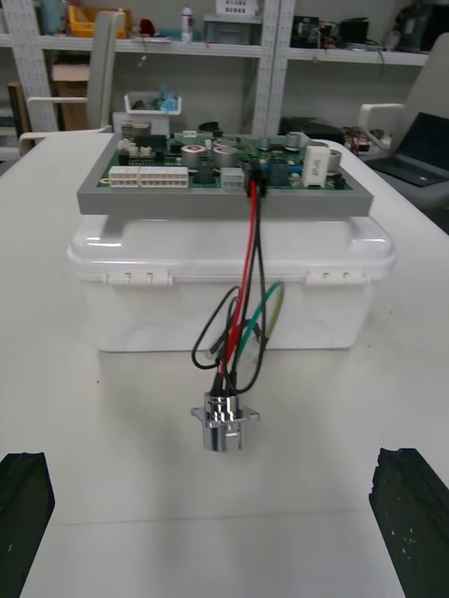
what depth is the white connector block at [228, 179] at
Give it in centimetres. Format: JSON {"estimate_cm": 24.3}
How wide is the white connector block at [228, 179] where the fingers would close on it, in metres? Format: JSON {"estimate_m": 0.016}
